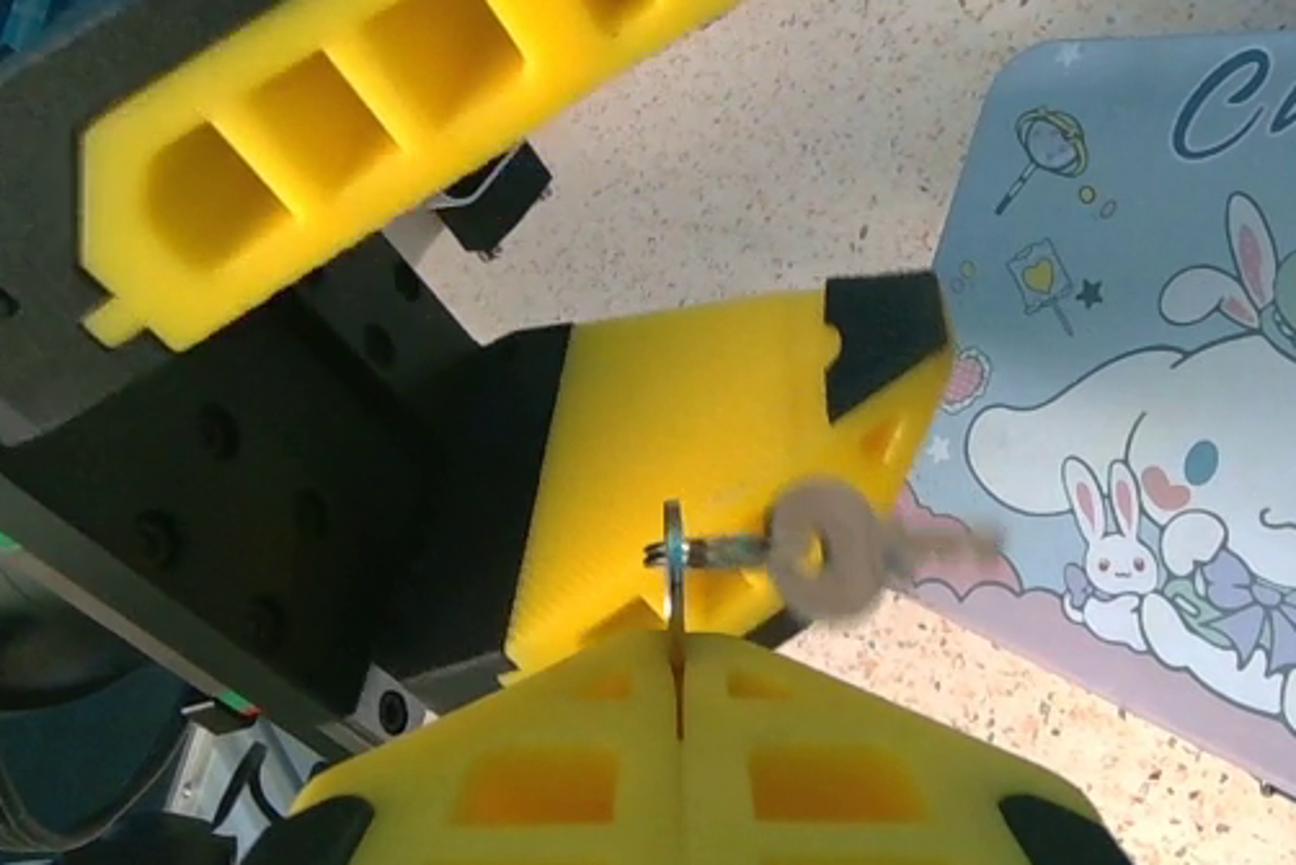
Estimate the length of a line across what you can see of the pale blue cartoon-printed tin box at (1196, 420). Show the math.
Physical span ≈ 13.0 cm
Opposite edges: (1196, 40), (1196, 737)
Apparent span = 737 - 40 = 697 px
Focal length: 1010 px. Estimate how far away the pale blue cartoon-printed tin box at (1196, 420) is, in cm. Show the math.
Depth = focal length · physical span / apparent span = 1010 · 13.0 / 697 = 18.8 cm
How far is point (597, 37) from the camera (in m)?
0.082
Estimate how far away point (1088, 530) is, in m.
0.191
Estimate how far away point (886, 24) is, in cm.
37.7
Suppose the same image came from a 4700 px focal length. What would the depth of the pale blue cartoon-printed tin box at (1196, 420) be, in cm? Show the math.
Depth = focal length · physical span / apparent span = 4700 · 13.0 / 697 = 87.7 cm
